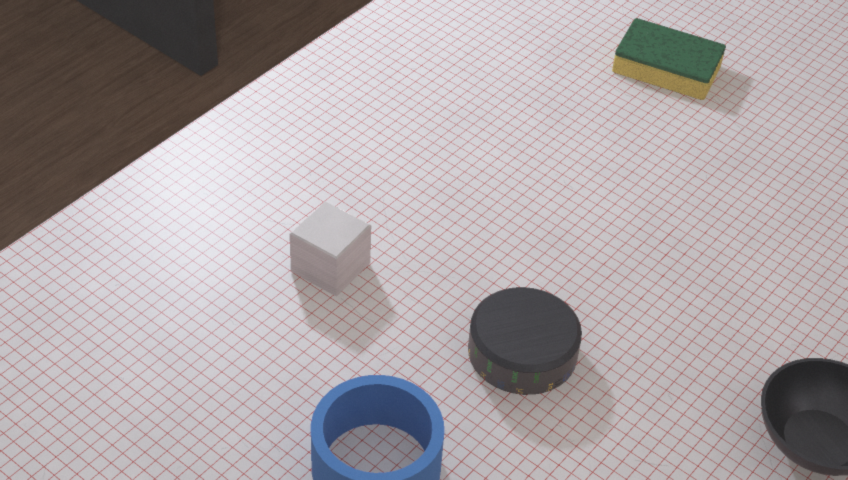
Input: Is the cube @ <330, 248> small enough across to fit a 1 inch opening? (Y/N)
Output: N
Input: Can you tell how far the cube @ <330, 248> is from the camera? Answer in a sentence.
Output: The distance from the camera to the cube @ <330, 248> is 43.0 inches.
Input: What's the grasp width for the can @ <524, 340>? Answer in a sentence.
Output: From the image, the width of the can @ <524, 340> is estimated at 3.3 inches.
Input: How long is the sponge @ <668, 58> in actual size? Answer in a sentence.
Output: Along its longest axis, the sponge @ <668, 58> measures 3.7 inches.
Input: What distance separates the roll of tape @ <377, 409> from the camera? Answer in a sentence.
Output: From the lens, the roll of tape @ <377, 409> is about 40.2 inches away.
